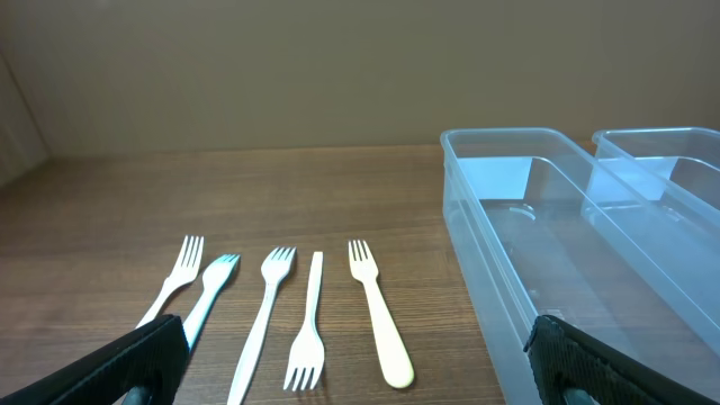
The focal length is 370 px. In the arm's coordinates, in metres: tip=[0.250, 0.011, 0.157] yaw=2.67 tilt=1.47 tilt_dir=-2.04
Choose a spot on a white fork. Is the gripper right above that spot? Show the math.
White fork: at (306, 360)
Going straight down, the gripper lands: below the image
Error right in the image ≈ -0.045 m
Error up in the image ≈ 0.108 m
Image right, in the arm's axes = (cos(yaw), sin(yaw)) = (cos(2.67), sin(2.67)) = (-0.891, 0.454)
Image up, in the arm's axes = (-sin(yaw), cos(yaw)) = (-0.454, -0.891)
Move = error right × image right + error up × image up = -0.045 × (-0.891, 0.454) + 0.108 × (-0.454, -0.891) = (-0.009, -0.117) m
Goal = tip + move = (0.250, 0.011) + (-0.009, -0.117) = (0.241, -0.106) m
Distance to move = √((-0.009)² + (-0.117)²) = 0.117 m
Lined up (within 0.02 m)? 0.117 ≥ 0.02, so no
